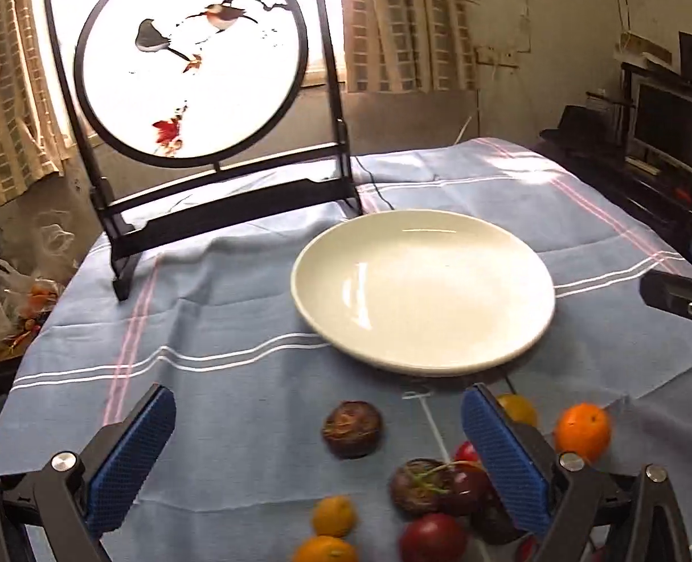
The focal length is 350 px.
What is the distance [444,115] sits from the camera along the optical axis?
1115 millimetres

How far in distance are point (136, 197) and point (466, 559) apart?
51.3 centimetres

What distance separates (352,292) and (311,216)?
0.21 meters

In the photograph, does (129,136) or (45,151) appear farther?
(45,151)

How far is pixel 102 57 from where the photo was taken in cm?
27.9

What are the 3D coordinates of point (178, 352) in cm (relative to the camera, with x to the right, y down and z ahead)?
(-15.7, 6.7, 29.9)

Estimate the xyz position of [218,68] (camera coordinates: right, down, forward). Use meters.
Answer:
(-0.151, -0.263, 0.352)

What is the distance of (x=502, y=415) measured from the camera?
8.8cm

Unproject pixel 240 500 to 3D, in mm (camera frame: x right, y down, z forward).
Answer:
(-68, 146, 192)

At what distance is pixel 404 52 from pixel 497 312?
0.85 meters

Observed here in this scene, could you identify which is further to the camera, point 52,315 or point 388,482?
point 52,315

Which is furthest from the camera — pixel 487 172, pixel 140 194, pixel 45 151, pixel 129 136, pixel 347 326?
pixel 45 151

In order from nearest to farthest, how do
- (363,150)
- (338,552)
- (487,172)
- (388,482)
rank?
(338,552) < (388,482) < (487,172) < (363,150)

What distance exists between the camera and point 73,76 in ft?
0.89

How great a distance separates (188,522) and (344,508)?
108 mm

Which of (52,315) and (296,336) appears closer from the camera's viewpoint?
(296,336)

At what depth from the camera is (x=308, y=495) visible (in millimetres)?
195

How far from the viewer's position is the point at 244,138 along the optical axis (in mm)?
412

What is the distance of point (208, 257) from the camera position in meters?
0.43

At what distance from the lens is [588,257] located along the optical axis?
371 millimetres

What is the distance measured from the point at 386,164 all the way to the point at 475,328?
0.44 m

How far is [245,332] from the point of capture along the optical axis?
1.081 ft

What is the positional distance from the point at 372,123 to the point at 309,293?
96.1 cm
